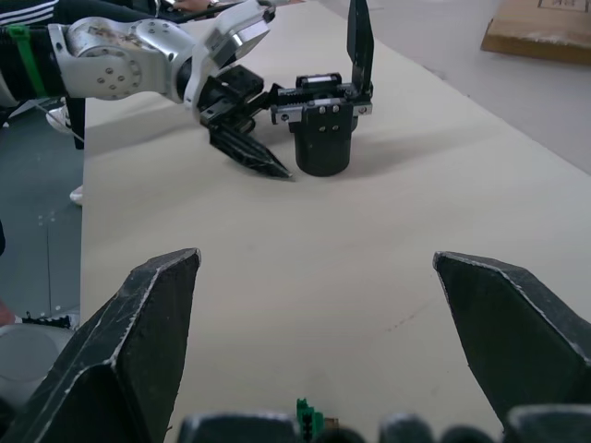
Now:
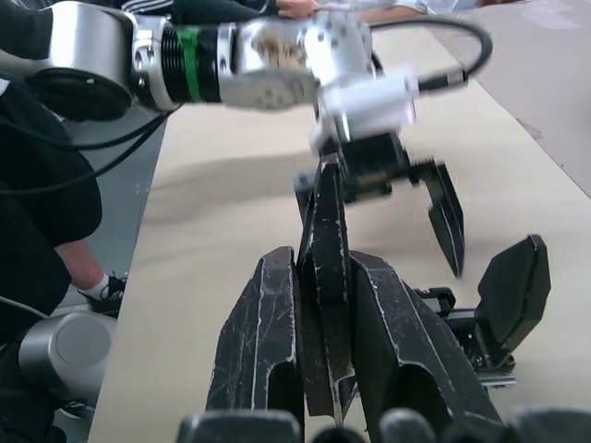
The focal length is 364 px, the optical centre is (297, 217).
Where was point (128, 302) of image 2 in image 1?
[88, 269]
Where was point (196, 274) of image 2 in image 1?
[159, 230]
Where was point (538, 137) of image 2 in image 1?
[445, 77]
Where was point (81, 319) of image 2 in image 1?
[18, 331]
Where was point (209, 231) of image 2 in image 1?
[162, 191]
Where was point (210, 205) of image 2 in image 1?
[156, 169]
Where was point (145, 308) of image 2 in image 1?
[110, 271]
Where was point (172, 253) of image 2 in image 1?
[126, 217]
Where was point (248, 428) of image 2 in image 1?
on the gripper
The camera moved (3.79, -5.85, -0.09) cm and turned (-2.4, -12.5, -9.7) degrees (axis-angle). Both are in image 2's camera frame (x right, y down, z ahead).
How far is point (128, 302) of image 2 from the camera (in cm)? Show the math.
In image 1: (88, 269)
Lens distortion: small
Corrected for the turn = (88, 269) rotated by (2.4, 12.5, 9.7) degrees = (180, 223)
Parallax in y = 223 - 302 = -79 px
Pixels from centre = 223 - 217 = 6 px
Depth = (focal length × move down - pixels from centre × move ahead) / parallax = (364 × (-5.85) - 6 × (-0.09)) / (-79) = (-2129.4 - (-0.54)) / (-79) = -2128.86 / (-79) = 26.9 cm
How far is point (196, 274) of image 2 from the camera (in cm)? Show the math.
In image 1: (159, 230)
Lens distortion: small
Corrected for the turn = (159, 230) rotated by (2.4, 12.5, 9.7) degrees = (245, 199)
Parallax in y = 199 - 274 = -75 px
Pixels from centre = 199 - 217 = -18 px
Depth = (focal length × move down - pixels from centre × move ahead) / parallax = (364 × (-5.85) - (-18) × (-0.09)) / (-75) = (-2129.4 - 1.62) / (-75) = -2131.02 / (-75) = 28.4 cm
